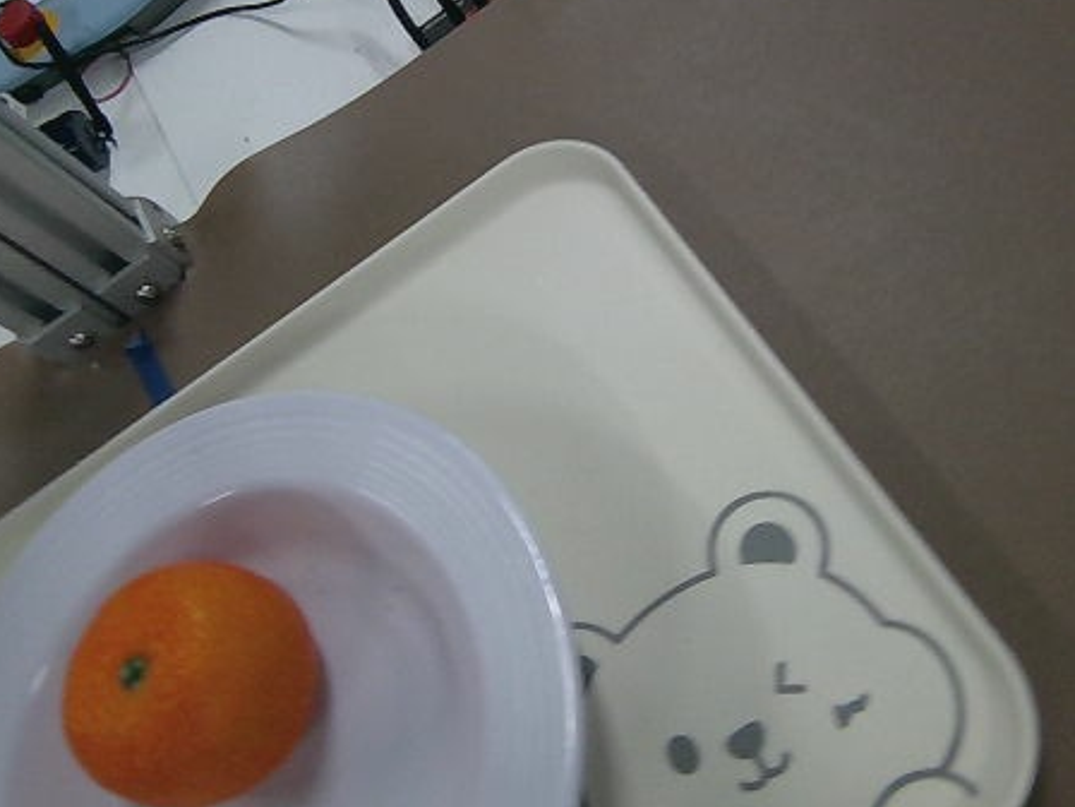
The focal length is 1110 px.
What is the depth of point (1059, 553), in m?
0.305
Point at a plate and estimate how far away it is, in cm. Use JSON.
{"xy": [447, 740], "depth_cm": 33.4}
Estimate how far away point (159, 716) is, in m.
0.302
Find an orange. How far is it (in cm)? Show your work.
Location: (190, 697)
Opposite edges: (92, 620), (289, 752)
Size in pixels = sqrt((289 - 92)^2 + (752 - 620)^2) = 237 px
Physical size ≈ 6.9 cm
Distance from the camera = focal length * physical size / size in pixels = 1110 * 6.9 / 237 = 32.3 cm
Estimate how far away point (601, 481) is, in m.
0.356
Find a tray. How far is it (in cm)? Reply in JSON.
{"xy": [797, 680], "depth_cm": 31.0}
